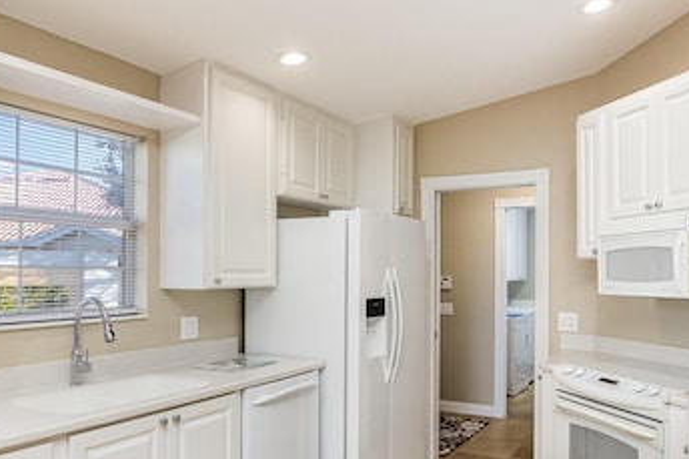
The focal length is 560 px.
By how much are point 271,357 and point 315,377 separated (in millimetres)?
317

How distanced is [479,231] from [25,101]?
4043 millimetres

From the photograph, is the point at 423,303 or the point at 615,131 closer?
the point at 615,131

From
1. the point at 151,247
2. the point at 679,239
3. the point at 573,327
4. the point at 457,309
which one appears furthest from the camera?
the point at 457,309

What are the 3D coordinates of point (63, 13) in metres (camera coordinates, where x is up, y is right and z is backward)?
(0.85, -1.12, -2.37)

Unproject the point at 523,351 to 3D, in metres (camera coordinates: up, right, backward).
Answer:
(-1.45, 2.12, -6.44)

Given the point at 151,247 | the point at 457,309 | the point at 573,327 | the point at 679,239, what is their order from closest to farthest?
the point at 679,239 < the point at 151,247 < the point at 573,327 < the point at 457,309

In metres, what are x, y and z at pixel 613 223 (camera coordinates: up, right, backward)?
(0.02, 1.39, -2.87)

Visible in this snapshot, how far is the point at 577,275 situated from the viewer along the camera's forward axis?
364cm

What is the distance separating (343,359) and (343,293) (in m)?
0.37

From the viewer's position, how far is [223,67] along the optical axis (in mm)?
2983

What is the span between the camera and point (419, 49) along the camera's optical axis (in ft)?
9.80

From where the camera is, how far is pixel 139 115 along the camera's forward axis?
8.91ft

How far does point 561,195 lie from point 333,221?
5.42ft

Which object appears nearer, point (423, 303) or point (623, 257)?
point (623, 257)

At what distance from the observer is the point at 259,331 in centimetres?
335

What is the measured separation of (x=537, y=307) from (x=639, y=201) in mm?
1292

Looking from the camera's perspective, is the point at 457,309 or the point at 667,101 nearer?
the point at 667,101

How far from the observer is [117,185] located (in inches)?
113

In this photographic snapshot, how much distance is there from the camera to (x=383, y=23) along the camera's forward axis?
2.67 metres

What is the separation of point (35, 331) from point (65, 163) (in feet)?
2.52

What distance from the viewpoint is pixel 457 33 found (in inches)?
112

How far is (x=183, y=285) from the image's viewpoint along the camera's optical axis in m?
2.83
